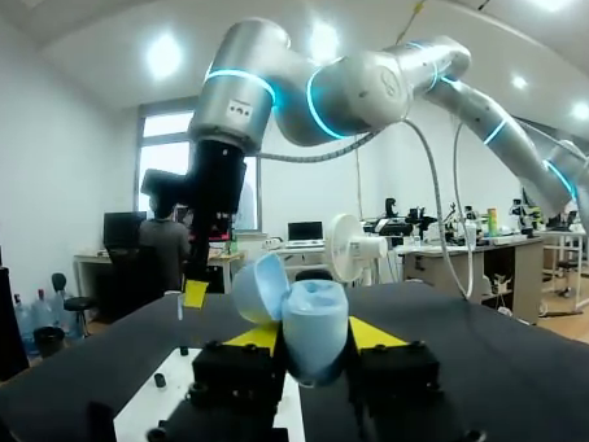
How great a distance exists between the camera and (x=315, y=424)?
0.171 m

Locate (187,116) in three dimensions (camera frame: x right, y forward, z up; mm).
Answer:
(-1307, 2944, 1252)

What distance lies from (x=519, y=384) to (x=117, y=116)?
3.750 meters

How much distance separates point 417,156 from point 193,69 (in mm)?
2508

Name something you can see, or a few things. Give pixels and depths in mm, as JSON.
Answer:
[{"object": "case", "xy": [312, 335], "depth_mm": 96}]

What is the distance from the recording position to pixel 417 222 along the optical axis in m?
1.687

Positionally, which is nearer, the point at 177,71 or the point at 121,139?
the point at 177,71

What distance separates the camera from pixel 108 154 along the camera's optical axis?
2560mm

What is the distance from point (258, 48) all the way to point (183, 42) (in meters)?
2.092

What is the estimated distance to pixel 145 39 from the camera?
1.588m

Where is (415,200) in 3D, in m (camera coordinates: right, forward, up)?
(1.312, 2.755, 0.224)

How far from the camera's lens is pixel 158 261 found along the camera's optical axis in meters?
1.528

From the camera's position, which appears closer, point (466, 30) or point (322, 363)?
point (322, 363)

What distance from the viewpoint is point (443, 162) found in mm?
2753

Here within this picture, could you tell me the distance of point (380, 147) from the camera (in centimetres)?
278.3

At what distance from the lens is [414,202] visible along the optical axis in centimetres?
275.4

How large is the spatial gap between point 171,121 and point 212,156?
321.8 cm

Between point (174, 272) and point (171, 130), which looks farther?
point (171, 130)
